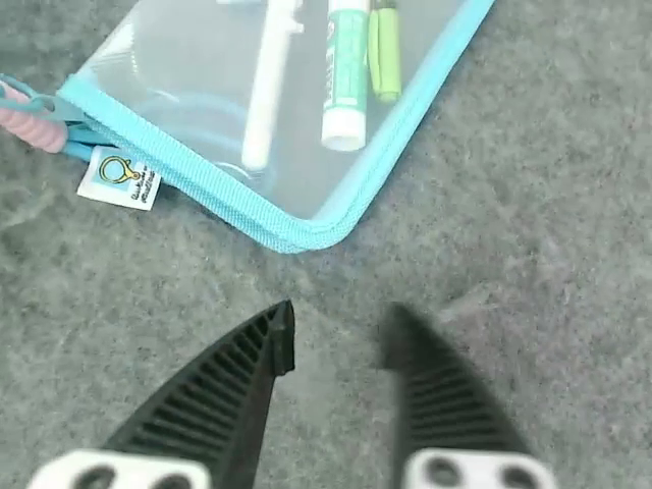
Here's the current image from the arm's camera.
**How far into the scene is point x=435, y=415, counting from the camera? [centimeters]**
8.9 cm.

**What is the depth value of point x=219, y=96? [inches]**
8.3 in.

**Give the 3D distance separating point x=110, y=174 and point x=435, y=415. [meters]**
0.168 m.

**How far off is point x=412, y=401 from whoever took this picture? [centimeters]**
9.4 cm.

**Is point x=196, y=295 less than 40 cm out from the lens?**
Yes.

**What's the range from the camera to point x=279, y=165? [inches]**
8.3 in.

